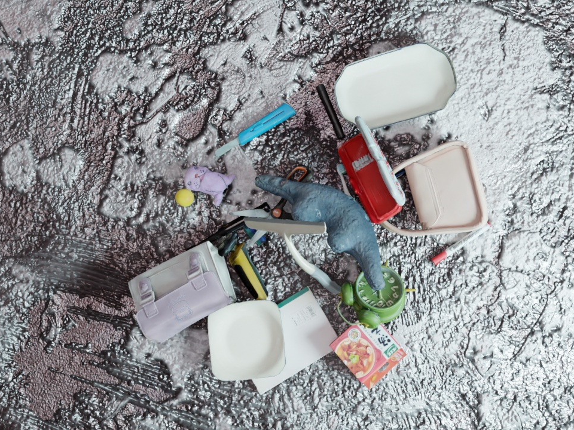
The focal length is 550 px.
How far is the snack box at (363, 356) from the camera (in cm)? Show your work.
Edge pixels: (348, 327), (387, 372)
True span across the line of sight ≈ 12.6 cm
Apparent span = √((387 − 348)² + (372 − 327)²) = 60 px
Depth = focal length × true span ÷ apparent span = 550 × 12.6 ÷ 60 = 115.5 cm
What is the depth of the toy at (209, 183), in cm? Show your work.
Edge pixels: (186, 170), (224, 191)
True span across the line of sight ≈ 9.7 cm
Apparent span = √((224 − 186)² + (191 − 170)²) = 43 px
Depth = focal length × true span ÷ apparent span = 550 × 9.7 ÷ 43 = 124.1 cm
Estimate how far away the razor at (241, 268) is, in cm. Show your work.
Edge pixels: (224, 238), (267, 295)
True span across the line of sight ≈ 15.6 cm
Apparent span = √((267 − 224)² + (295 − 238)²) = 71 px
Depth = focal length × true span ÷ apparent span = 550 × 15.6 ÷ 71 = 120.8 cm
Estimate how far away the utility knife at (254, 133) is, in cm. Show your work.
Edge pixels: (215, 154), (292, 107)
True span across the line of sight ≈ 20.5 cm
Apparent span = √((292 − 215)² + (154 − 107)²) = 90 px
Depth = focal length × true span ÷ apparent span = 550 × 20.5 ÷ 90 = 125.3 cm
